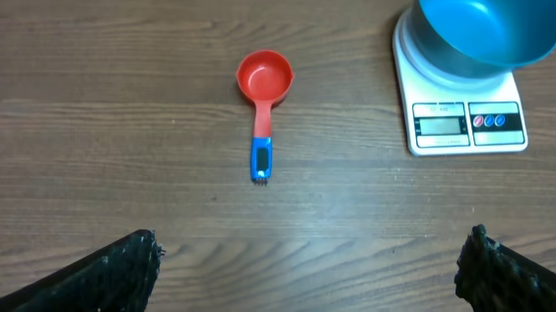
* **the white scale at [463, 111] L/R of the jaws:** Right.
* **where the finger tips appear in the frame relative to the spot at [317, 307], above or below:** Above.
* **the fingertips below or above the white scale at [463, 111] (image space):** Below.
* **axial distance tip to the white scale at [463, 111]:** 29.6 centimeters.
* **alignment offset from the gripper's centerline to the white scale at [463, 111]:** Right: 18.4 centimeters and down: 7.4 centimeters.
